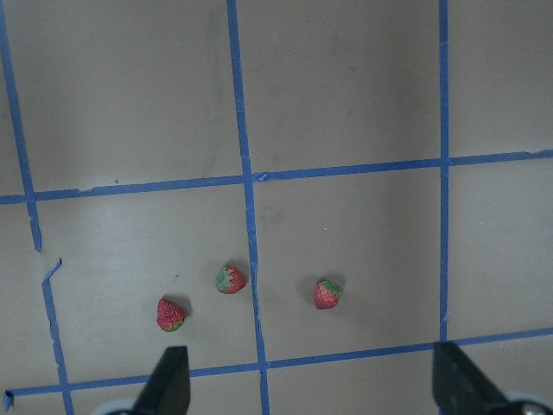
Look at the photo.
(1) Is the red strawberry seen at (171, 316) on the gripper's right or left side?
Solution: left
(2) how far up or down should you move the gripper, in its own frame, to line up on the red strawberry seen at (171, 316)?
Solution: down by 9.5 cm
